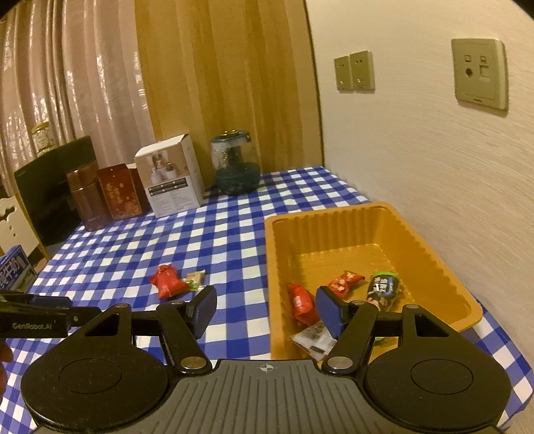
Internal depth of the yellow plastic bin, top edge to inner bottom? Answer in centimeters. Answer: 7
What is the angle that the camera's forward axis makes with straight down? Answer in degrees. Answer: 62
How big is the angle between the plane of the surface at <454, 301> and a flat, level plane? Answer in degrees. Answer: 81
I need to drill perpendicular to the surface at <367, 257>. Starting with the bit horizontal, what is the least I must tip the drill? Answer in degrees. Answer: 89
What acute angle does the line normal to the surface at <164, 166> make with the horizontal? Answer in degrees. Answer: 1
